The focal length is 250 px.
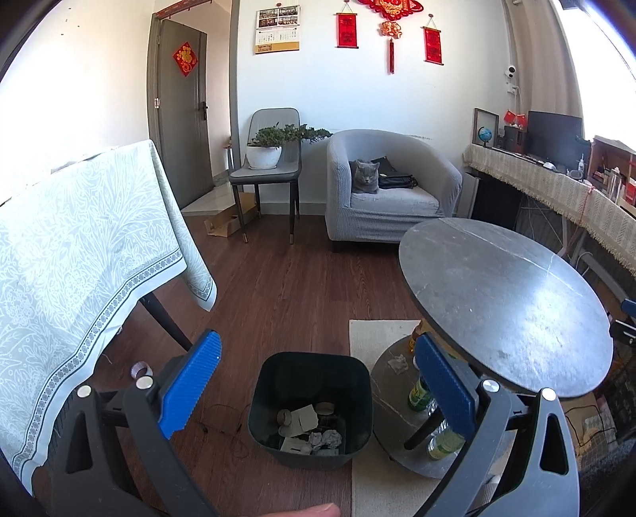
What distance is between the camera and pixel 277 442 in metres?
0.521

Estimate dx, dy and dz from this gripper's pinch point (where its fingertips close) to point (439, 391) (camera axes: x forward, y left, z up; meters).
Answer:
(-0.048, -0.052, -0.019)

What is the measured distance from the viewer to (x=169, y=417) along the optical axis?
6.1 centimetres

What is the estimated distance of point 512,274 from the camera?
0.322m

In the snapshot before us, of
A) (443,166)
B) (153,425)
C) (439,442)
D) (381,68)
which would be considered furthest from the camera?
(381,68)

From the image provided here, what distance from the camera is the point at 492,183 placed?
1321 mm

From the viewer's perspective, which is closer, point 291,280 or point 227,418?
point 227,418

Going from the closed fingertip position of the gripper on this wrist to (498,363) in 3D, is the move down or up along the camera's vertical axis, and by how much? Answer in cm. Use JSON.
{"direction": "down", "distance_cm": 7.0}

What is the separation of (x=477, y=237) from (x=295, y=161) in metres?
1.325

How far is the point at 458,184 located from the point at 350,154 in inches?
26.45

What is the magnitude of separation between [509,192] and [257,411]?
195.6 cm

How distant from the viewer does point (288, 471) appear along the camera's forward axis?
0.466m

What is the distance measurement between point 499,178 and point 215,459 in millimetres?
1902

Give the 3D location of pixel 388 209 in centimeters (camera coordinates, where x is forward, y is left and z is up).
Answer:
(116.4, -36.4, 26.7)

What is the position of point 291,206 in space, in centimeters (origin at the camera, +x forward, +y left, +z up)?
(139.1, 14.3, 33.0)

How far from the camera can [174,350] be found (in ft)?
2.587

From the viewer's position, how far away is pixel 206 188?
2.566 m

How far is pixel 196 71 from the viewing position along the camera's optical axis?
1.769 metres

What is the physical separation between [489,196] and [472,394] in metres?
1.837

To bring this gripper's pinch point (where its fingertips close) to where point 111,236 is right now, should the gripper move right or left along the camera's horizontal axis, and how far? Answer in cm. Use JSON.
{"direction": "left", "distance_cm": 34.6}

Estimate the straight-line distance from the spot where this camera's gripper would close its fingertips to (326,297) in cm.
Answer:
95.7

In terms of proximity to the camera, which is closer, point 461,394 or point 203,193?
point 461,394

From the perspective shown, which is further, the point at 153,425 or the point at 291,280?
the point at 291,280

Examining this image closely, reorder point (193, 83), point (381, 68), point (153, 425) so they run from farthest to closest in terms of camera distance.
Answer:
point (193, 83), point (381, 68), point (153, 425)

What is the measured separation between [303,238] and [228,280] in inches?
22.69

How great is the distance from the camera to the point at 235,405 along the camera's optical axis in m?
0.635

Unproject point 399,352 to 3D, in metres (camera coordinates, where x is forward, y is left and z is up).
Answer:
(0.653, -0.246, -0.263)
